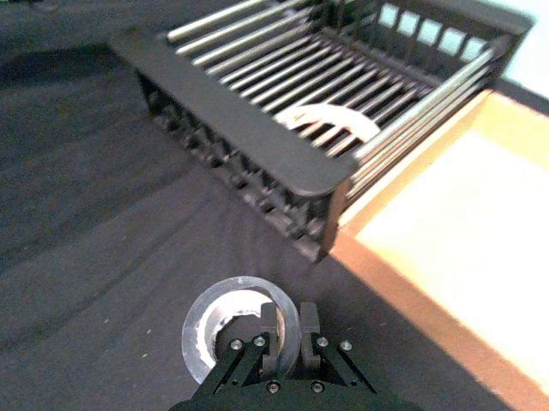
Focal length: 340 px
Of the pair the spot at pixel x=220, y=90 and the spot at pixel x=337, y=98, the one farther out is the spot at pixel x=337, y=98.
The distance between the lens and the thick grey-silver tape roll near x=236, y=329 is 21 cm.
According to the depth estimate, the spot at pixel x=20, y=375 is 19 cm from the camera.
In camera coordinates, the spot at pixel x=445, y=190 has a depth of 27 cm.
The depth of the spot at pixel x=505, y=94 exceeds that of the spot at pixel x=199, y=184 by 7 cm.
